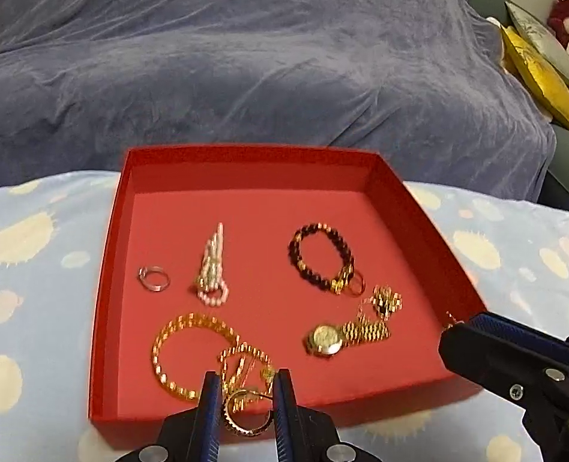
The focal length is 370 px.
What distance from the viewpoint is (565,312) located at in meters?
0.319

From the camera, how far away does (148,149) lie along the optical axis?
0.306 metres

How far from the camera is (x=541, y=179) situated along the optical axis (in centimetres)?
100.8

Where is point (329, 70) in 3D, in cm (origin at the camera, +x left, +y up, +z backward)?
(-10.8, 37.7, -80.9)

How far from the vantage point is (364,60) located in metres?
0.930

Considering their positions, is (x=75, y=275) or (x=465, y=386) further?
(x=75, y=275)

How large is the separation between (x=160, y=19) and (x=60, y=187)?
2.736 ft

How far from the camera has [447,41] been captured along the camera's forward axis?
1130mm

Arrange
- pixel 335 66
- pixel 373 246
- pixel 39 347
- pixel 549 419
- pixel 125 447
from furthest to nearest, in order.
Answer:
pixel 335 66 > pixel 373 246 > pixel 39 347 > pixel 125 447 > pixel 549 419

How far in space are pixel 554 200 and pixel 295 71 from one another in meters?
0.893

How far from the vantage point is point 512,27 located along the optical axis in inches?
51.16

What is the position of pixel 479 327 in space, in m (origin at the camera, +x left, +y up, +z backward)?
(-0.078, -0.035, -0.130)

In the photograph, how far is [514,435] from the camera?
202 mm

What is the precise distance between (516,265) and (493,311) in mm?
108

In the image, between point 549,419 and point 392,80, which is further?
point 392,80

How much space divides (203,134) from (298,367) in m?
0.627

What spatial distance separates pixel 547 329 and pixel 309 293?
0.250 meters

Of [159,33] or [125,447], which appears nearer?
[125,447]

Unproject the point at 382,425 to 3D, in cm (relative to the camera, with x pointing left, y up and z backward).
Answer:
(-6.2, -11.5, -19.8)

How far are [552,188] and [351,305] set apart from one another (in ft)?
3.640

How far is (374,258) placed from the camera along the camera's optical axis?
12.32 inches

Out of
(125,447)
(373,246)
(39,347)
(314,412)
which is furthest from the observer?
(373,246)

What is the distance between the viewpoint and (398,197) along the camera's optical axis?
0.328 meters
